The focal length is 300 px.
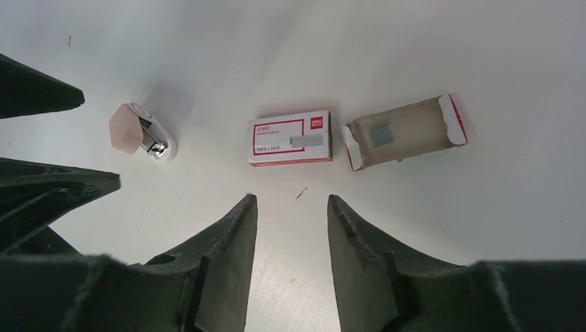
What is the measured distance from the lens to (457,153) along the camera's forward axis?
208 millimetres

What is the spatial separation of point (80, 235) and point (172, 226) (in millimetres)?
119

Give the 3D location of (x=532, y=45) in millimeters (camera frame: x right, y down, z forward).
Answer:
(162, -82, 201)

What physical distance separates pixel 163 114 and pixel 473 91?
0.27 m

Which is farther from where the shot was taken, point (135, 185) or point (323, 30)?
point (135, 185)

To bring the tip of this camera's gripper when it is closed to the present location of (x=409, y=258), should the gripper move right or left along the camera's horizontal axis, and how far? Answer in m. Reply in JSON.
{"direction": "right", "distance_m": 0.030}

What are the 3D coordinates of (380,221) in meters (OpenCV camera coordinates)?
(0.063, 0.041, 0.220)

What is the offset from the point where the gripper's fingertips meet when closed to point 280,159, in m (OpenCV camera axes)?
(-0.010, -0.023, 0.084)

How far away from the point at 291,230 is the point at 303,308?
60 mm

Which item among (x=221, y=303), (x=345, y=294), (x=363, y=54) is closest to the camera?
(x=221, y=303)

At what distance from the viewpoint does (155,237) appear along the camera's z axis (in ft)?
0.92

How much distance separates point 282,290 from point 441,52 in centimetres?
22.0

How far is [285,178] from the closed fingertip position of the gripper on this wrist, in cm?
9.8

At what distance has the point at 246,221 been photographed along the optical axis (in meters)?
0.11

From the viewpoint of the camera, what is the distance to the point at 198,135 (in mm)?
278

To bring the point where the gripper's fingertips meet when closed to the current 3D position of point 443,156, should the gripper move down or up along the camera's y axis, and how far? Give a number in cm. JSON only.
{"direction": "up", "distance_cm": 2.4}

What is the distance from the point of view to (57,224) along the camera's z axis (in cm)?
32.4

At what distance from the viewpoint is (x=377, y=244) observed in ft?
0.28

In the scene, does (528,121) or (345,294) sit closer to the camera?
(345,294)

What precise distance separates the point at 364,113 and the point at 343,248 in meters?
0.15

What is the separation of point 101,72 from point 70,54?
6.1 cm

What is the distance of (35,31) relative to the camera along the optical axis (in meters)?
0.37

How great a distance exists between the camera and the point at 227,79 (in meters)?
0.27

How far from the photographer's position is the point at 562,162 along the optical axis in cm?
18.9

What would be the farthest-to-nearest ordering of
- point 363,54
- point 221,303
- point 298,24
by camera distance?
point 298,24 > point 363,54 > point 221,303

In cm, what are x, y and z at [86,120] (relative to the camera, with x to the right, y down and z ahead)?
(-23.2, -5.1, 32.6)

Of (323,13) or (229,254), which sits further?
(323,13)
